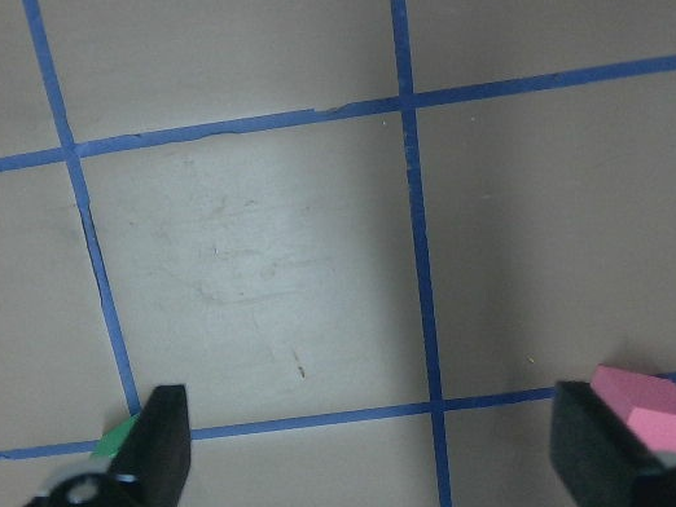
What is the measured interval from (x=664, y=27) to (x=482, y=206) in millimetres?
165

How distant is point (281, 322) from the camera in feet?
1.527

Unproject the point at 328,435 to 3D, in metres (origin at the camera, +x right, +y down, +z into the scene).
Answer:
(-0.008, 0.148, 0.495)

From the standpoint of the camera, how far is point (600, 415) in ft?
0.410

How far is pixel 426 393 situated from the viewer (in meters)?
0.483

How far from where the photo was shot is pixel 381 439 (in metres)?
0.496

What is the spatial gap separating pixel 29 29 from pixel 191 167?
0.140 meters

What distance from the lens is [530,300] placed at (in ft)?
1.507

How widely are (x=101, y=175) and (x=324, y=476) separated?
299 millimetres

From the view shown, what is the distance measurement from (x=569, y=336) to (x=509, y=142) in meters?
0.159

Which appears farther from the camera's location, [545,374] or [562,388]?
[545,374]

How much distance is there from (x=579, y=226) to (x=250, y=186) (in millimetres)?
240

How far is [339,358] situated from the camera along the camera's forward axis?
0.475 m

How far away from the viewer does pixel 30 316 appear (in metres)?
0.464

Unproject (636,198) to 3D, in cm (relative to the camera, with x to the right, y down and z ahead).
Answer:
(21.3, -3.9, 43.6)

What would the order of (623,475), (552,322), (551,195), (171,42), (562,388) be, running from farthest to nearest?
(552,322) > (551,195) > (171,42) > (562,388) > (623,475)

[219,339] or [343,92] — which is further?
[219,339]

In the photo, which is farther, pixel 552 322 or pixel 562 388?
pixel 552 322

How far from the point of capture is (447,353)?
473mm

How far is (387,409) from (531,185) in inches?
8.13

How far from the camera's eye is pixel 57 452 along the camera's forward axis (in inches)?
19.67

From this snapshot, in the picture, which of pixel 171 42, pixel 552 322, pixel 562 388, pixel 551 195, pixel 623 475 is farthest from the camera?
pixel 552 322

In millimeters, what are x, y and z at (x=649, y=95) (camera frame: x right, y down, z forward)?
(212, -108, 414)
